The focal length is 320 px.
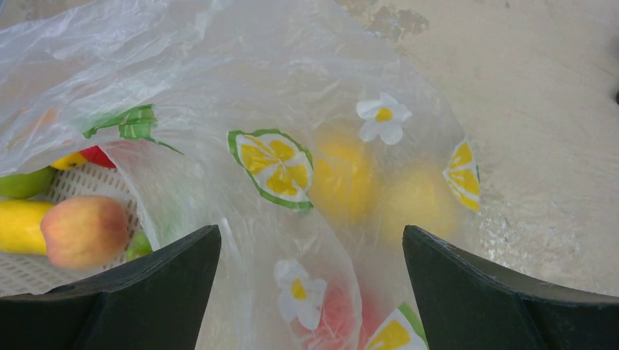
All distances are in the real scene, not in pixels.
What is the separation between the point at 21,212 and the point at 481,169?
499 millimetres

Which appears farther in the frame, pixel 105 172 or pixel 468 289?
pixel 105 172

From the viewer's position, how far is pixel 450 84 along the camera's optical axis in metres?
0.327

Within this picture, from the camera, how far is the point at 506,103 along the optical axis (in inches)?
12.35

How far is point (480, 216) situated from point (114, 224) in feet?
1.234

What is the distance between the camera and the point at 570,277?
0.934 feet

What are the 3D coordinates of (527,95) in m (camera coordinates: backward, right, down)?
(-0.310, 0.210, -0.084)

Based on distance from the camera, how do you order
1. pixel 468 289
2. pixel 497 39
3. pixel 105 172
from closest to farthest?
pixel 468 289 < pixel 497 39 < pixel 105 172

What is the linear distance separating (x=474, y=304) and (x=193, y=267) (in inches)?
3.61

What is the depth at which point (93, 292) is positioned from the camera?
67 mm

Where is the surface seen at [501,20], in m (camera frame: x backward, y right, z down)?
(-0.324, 0.192, -0.165)

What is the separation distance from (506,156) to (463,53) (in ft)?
0.378

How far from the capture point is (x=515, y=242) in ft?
0.975

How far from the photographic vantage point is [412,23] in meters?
0.343

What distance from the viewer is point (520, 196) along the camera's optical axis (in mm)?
301

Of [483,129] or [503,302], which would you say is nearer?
[503,302]

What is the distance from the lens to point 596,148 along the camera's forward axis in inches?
11.52
